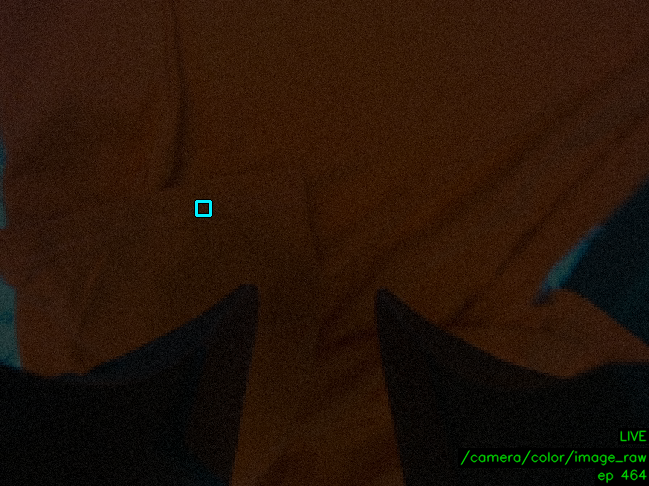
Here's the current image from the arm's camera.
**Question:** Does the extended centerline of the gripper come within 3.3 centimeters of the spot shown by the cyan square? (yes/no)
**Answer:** No

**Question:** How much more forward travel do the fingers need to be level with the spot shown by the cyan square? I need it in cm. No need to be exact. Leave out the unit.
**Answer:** 5

